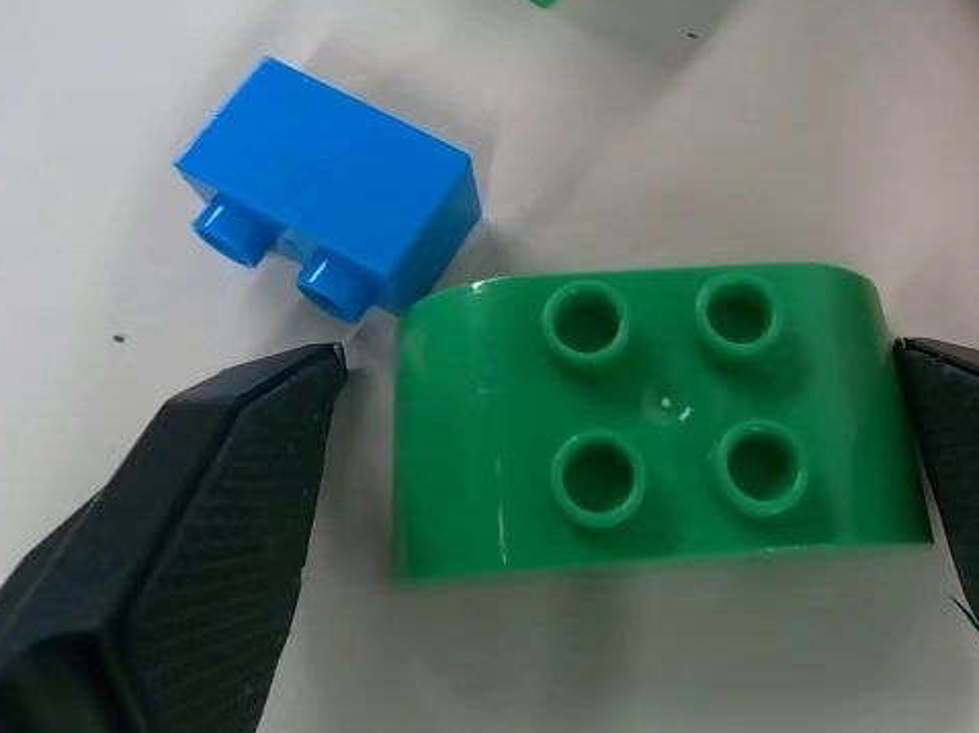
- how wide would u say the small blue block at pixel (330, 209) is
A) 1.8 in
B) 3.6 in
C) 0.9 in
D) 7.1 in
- C
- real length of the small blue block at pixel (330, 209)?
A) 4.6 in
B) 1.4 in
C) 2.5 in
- B
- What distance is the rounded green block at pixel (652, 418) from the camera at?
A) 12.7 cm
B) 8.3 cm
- B
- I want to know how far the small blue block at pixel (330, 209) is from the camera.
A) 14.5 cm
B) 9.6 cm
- B
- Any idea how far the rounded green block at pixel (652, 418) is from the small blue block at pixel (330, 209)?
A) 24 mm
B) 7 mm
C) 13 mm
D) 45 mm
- D
